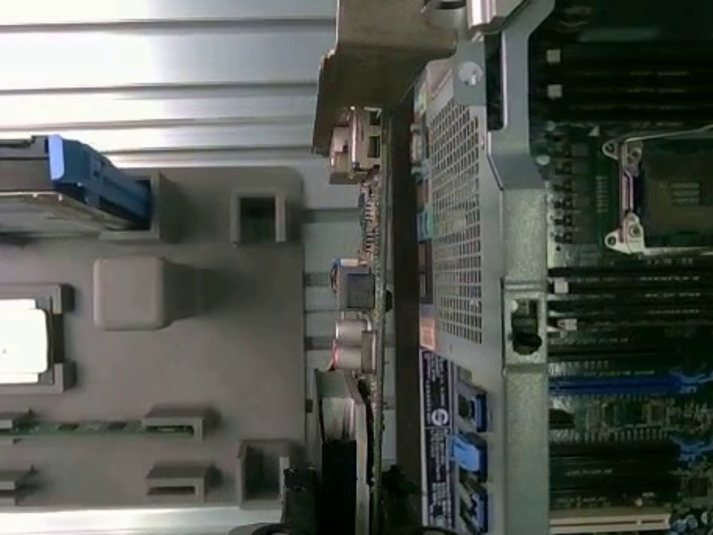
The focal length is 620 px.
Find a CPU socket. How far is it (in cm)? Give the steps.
Pixel: (691, 199)
Endpoints: (685, 132), (690, 252)
Size in the image = sqrt((690 - 685)^2 + (252 - 132)^2) = 120 px
Actual size: about 7.3 cm
Depth = focal length * actual size / size in the image = 620 * 7.3 / 120 = 37.7 cm
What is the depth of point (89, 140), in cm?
38.3
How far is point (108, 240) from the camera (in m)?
0.352
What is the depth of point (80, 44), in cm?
38.1
